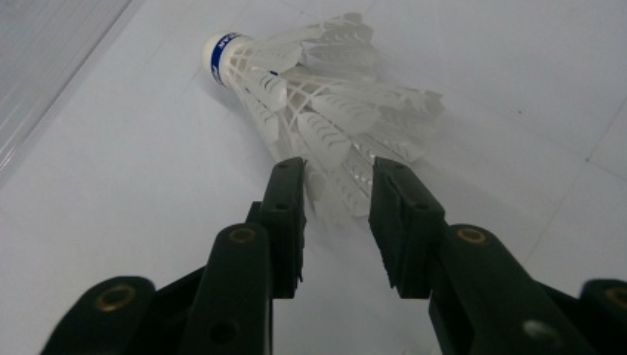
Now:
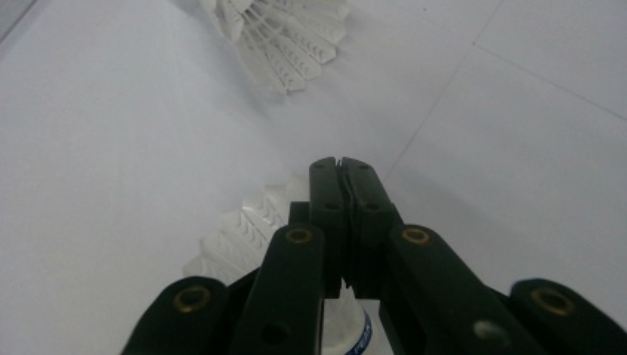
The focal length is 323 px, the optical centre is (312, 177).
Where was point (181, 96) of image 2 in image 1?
[222, 214]
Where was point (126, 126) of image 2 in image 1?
[159, 248]
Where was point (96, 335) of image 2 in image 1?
out of view
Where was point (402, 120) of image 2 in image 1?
hidden
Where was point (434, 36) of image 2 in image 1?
[534, 148]
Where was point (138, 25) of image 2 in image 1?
[170, 122]
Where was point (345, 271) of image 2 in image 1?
on the gripper
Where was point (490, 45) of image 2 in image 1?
[610, 162]
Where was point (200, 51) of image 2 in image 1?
[243, 157]
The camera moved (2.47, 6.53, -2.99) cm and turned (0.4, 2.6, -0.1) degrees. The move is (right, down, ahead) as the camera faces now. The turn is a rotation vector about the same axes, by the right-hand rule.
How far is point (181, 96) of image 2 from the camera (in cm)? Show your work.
In image 1: (222, 214)
Lens distortion: small
Without the rotation = (222, 214) rotated by (-0.4, -2.6, 0.1) degrees = (206, 217)
Disparity in y = 217 - 96 = 121 px
Pixels from centre = 217 - 177 = 40 px
Depth = (focal length × move down - pixels from centre × move ahead) / disparity = (323 × 6.53 - 40 × (-2.99)) / 121 = (2109.19 - (-119.6)) / 121 = 2228.79 / 121 = 18.4 cm
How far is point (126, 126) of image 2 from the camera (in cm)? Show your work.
In image 1: (159, 248)
Lens distortion: small
Without the rotation = (159, 248) rotated by (-0.4, -2.6, 0.1) degrees = (140, 252)
Disparity in y = 252 - 126 = 126 px
Pixels from centre = 252 - 177 = 75 px
Depth = (focal length × move down - pixels from centre × move ahead) / disparity = (323 × 6.53 - 75 × (-2.99)) / 126 = (2109.19 - (-224.25)) / 126 = 2333.44 / 126 = 18.5 cm
